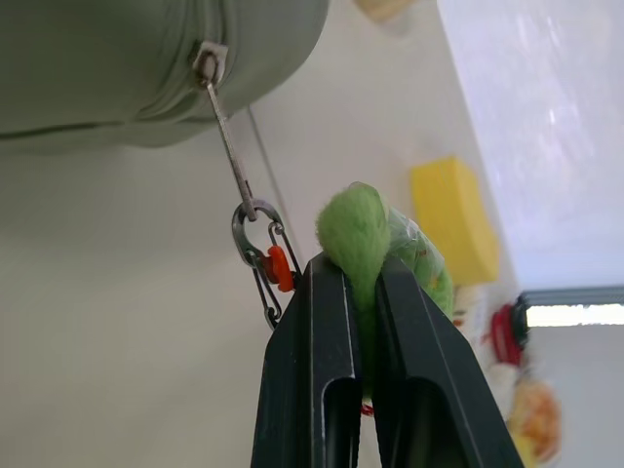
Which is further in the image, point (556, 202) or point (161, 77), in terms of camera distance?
point (556, 202)

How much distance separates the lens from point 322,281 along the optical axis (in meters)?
0.073

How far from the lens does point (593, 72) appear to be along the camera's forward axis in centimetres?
59.7

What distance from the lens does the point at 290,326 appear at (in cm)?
6.7

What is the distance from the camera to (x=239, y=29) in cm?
11.4

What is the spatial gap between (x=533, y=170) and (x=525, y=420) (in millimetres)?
440

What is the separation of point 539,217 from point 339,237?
0.768 m

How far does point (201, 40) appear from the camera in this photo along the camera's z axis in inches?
4.20

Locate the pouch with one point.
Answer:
(117, 58)

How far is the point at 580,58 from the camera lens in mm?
599

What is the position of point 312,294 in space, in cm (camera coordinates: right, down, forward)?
(0.1, 1.1, 7.0)

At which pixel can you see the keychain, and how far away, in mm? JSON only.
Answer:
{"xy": [356, 229], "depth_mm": 80}

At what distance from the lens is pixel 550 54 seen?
0.618 meters

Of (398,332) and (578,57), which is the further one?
(578,57)

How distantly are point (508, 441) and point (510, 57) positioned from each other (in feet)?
2.456

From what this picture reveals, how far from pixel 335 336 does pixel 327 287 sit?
11mm

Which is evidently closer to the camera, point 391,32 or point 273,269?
point 273,269

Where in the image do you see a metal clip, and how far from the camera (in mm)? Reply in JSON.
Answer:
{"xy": [259, 257], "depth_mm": 106}

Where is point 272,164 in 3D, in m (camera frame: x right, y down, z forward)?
(-0.023, -0.047, 0.262)

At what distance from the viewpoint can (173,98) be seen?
116 mm
